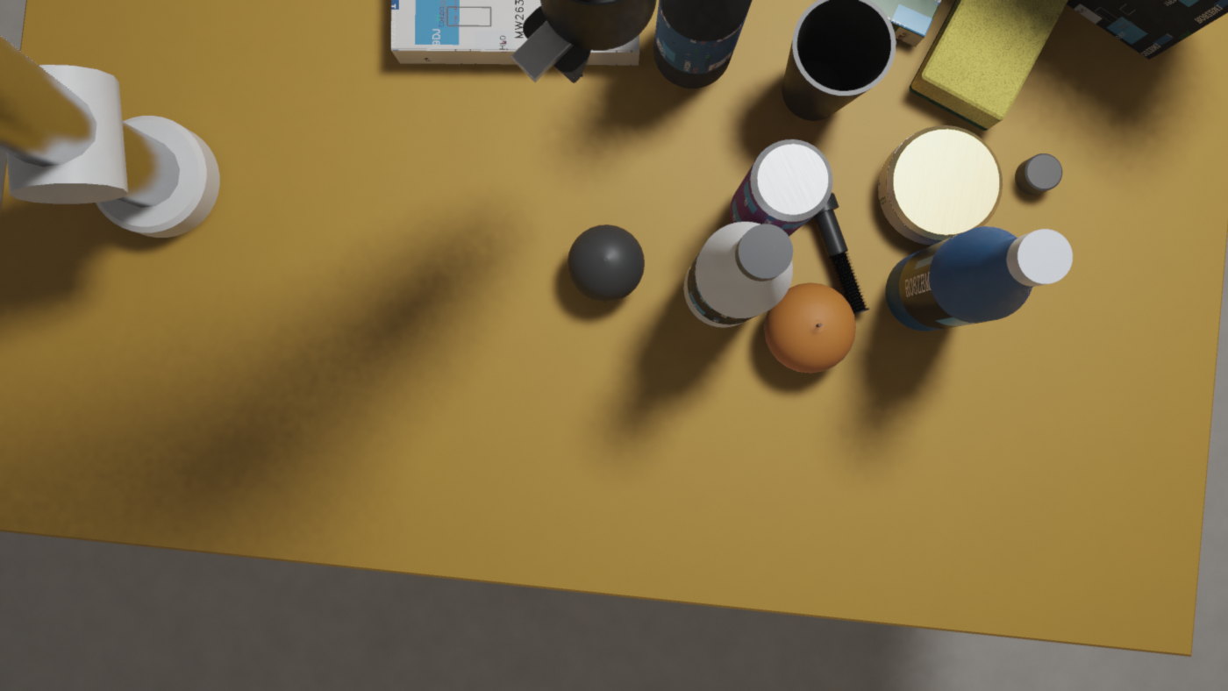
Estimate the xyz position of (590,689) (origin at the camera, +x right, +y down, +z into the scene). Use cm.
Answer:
(-3.4, 49.6, 157.8)

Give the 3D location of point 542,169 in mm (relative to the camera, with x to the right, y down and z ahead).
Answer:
(-54, -134, 832)

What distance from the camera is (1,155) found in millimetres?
1604

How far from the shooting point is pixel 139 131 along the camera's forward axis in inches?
29.52

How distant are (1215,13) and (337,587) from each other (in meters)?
1.301

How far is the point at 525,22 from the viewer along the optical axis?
0.527 metres

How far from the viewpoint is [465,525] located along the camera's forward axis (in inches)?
32.40

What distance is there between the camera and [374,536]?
823 mm

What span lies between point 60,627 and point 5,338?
92.3cm

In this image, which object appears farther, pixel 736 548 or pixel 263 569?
pixel 263 569

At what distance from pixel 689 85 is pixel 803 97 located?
97 mm

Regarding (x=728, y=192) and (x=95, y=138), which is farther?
(x=728, y=192)

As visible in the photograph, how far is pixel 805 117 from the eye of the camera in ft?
2.700

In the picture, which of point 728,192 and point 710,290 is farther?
point 728,192

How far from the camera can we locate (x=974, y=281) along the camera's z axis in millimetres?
662

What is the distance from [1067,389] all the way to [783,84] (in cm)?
31.5

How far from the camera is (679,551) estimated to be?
82.2 cm

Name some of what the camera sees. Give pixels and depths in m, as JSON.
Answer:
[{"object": "can", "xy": [783, 187], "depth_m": 0.697}, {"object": "cup", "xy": [836, 56], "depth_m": 0.812}]
